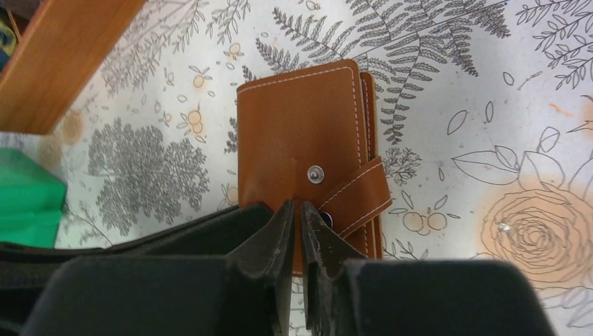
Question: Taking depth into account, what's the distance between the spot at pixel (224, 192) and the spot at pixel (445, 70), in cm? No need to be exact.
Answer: 14 centimetres.

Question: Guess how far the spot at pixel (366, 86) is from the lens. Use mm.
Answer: 147 millimetres.

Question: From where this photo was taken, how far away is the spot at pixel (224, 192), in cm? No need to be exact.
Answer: 19 centimetres.

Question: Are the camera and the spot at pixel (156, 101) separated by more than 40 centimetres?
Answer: No.

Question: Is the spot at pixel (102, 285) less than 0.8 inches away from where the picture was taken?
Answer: No.

